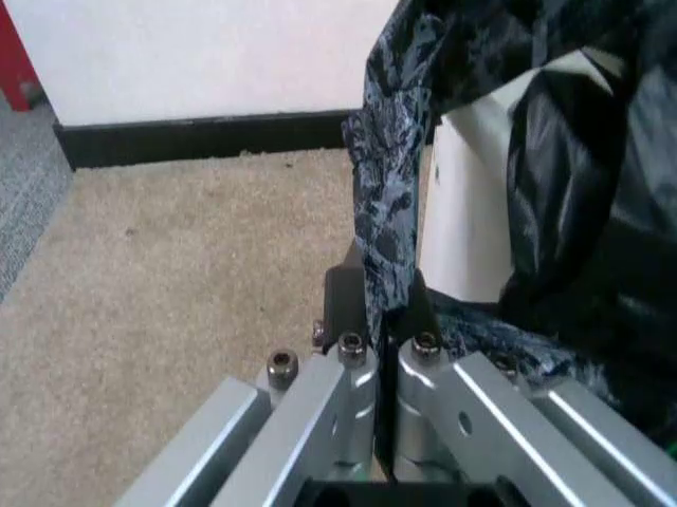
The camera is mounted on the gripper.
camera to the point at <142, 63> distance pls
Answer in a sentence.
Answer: The depth is 47.3 cm.
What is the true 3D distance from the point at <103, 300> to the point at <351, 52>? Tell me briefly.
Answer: Roughly 40.6 cm.
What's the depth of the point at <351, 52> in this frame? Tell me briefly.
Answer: Roughly 49.2 cm.
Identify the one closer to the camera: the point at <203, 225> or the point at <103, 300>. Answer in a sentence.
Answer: Pretty sure it's the point at <103, 300>.
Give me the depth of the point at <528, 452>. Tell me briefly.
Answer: Depth: 5.9 cm.
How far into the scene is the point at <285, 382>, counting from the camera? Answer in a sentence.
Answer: It's 8.8 cm away.
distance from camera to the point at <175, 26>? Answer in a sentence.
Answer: The depth is 45.3 cm.
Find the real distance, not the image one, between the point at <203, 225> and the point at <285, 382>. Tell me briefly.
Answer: Straight line: 42.3 cm.
